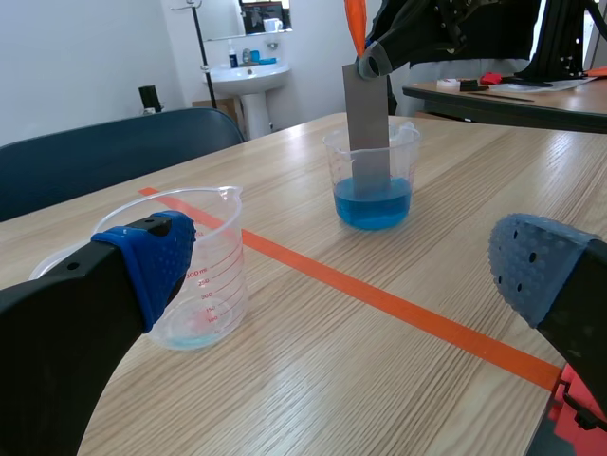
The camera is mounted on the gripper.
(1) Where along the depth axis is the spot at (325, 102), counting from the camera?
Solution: ~2727 millimetres
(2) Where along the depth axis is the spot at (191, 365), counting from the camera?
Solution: ~237 millimetres
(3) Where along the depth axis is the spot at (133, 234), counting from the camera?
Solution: ~88 millimetres
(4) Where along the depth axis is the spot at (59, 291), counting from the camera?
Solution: ~65 millimetres
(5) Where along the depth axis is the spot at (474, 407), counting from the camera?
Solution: ~193 millimetres
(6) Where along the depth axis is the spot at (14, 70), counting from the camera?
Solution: ~1785 millimetres
